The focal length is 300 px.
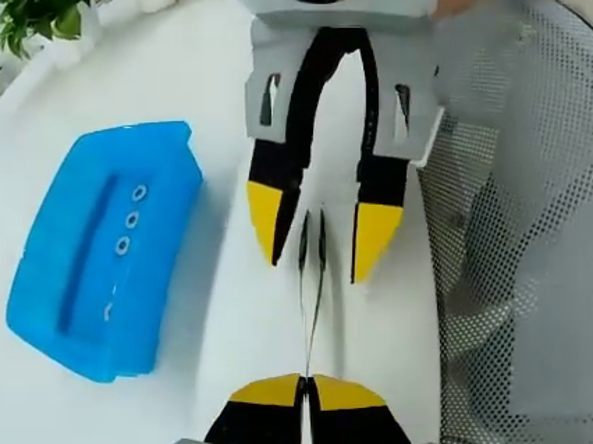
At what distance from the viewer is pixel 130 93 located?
30.4 cm

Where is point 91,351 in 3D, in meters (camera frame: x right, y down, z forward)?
(-0.131, 0.080, 0.138)

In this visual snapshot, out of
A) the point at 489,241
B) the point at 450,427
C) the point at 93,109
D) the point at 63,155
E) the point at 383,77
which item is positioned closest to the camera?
the point at 383,77

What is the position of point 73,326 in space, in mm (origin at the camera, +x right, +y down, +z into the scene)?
(-174, 78, 166)

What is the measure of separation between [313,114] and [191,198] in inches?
4.35

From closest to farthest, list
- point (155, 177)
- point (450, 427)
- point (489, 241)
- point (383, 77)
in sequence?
1. point (383, 77)
2. point (450, 427)
3. point (489, 241)
4. point (155, 177)

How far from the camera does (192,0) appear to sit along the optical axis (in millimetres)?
477

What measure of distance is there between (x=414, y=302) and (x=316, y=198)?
0.10 meters

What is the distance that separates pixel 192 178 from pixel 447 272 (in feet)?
0.63

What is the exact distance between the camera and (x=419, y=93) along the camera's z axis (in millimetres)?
107

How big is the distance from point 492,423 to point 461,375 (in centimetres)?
4.1

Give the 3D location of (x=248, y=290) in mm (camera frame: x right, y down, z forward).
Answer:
(-30, 42, 175)

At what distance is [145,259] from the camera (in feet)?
0.48

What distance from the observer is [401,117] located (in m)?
0.12

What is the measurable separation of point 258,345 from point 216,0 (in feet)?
2.00

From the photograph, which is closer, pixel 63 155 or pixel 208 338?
pixel 208 338

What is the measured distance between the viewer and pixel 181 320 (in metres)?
0.17

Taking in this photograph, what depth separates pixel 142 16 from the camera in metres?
0.49

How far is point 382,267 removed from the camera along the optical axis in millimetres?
174

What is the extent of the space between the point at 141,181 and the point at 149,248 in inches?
3.93

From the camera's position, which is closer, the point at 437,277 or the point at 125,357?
the point at 125,357

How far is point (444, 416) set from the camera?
5.47 inches
